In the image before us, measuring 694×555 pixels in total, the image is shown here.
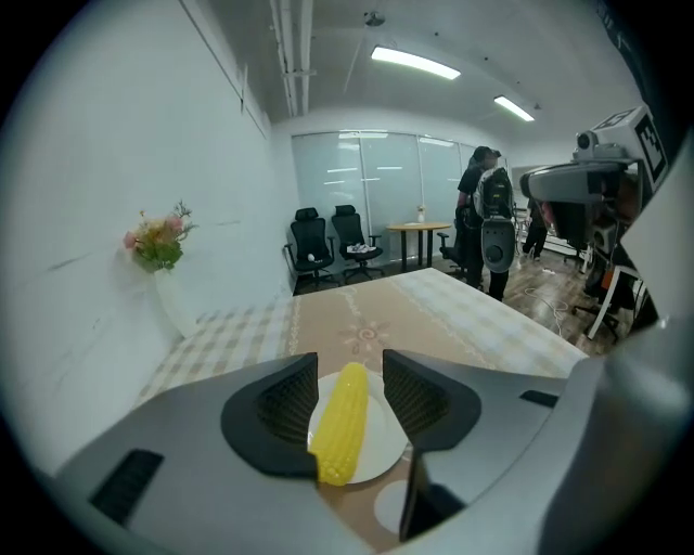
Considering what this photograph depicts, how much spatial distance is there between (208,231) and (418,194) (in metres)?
2.854

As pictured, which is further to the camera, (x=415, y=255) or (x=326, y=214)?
(x=415, y=255)

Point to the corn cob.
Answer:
(341, 422)

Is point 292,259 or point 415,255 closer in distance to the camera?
point 292,259

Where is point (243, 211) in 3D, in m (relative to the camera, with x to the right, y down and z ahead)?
(-0.670, -0.419, 0.951)

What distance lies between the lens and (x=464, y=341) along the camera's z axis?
0.245 meters

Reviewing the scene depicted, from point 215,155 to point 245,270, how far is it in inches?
26.52

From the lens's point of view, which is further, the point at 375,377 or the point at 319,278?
the point at 319,278

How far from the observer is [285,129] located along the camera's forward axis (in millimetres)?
1753

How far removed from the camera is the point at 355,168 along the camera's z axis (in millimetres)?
2176

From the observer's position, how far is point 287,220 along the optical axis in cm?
222.7

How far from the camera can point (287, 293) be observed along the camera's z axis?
6.081 feet

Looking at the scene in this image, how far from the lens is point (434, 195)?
8.170ft

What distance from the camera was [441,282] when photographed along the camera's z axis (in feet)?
1.518

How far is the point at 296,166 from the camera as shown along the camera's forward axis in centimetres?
202.1

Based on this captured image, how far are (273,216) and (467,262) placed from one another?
2.029 metres

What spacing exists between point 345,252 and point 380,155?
5.254 ft

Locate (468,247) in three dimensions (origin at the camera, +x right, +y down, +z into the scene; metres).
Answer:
(1.095, -0.238, 1.227)
